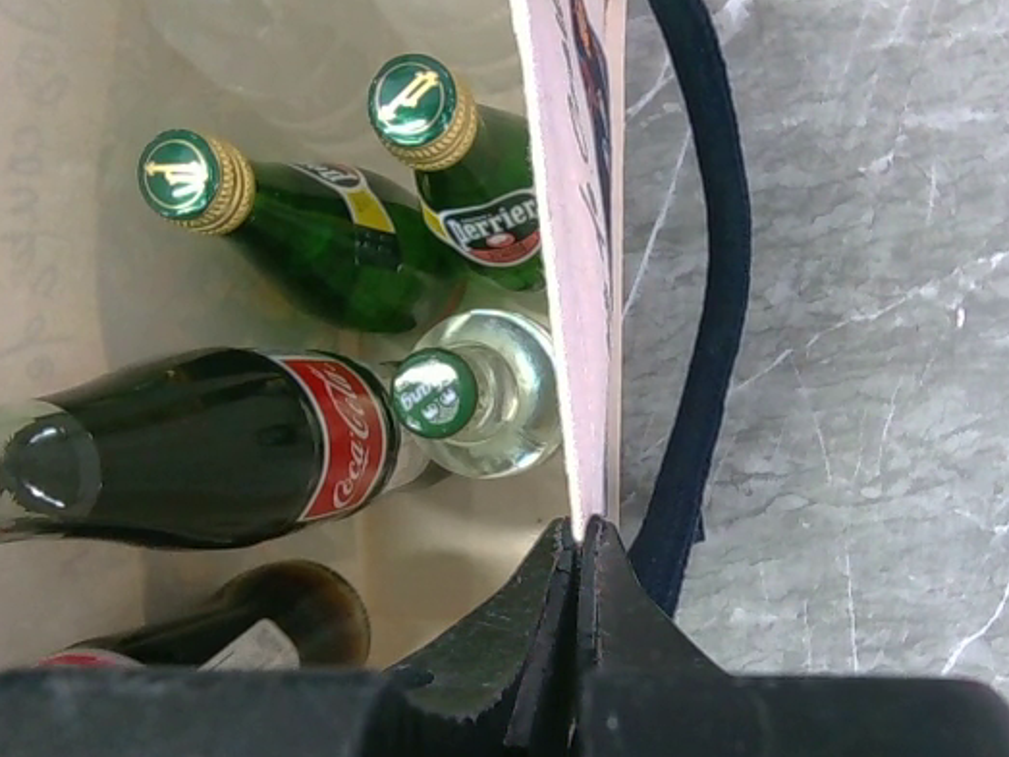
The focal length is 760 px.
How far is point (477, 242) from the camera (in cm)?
27.5
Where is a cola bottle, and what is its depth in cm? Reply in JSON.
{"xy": [292, 613], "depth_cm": 25.2}
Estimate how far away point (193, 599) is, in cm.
25.9
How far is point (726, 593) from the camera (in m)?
0.391
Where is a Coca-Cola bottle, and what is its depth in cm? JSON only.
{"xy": [215, 447], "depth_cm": 19.8}
